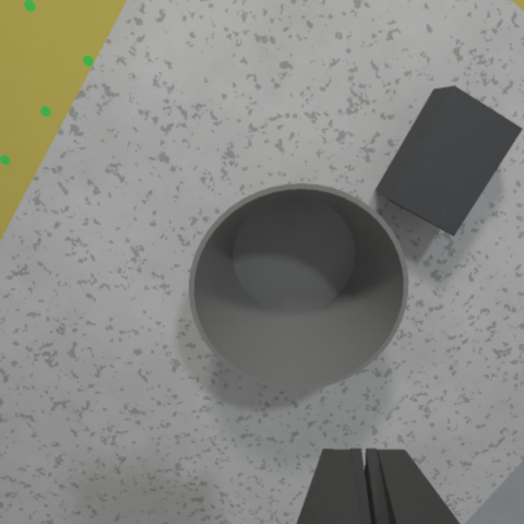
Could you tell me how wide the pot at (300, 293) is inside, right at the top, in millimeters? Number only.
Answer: 107
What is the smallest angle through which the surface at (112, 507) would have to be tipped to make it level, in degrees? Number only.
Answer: 0
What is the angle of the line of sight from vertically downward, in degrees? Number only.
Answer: 17
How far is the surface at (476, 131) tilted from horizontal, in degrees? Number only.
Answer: 0
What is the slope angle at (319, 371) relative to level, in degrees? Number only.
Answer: 80
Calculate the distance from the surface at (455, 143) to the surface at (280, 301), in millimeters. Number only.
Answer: 145
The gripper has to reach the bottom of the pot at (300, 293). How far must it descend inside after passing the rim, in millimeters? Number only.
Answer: 66
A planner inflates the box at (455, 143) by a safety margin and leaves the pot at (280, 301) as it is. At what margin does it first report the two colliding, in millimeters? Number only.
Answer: 16
